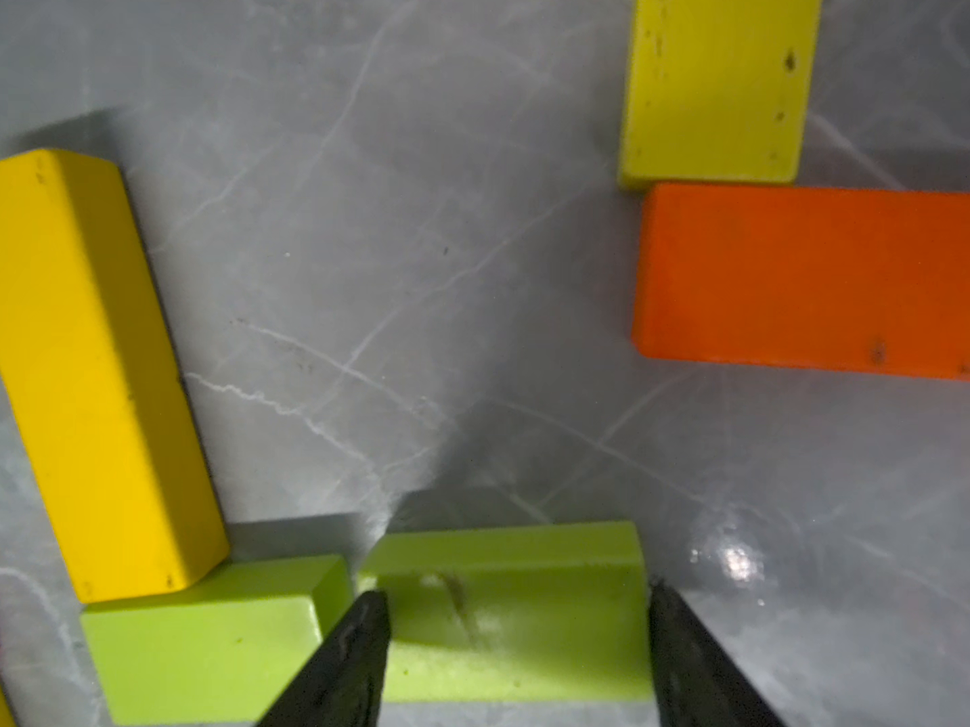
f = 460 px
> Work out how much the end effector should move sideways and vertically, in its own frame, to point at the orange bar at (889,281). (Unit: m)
0.064m right, then 0.064m up
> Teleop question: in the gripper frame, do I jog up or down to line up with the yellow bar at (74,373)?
Up
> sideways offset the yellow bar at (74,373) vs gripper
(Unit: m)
0.090m left
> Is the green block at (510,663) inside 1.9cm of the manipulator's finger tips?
Yes
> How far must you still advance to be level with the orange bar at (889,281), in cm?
1.1cm
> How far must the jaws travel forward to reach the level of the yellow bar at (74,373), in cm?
2.1cm
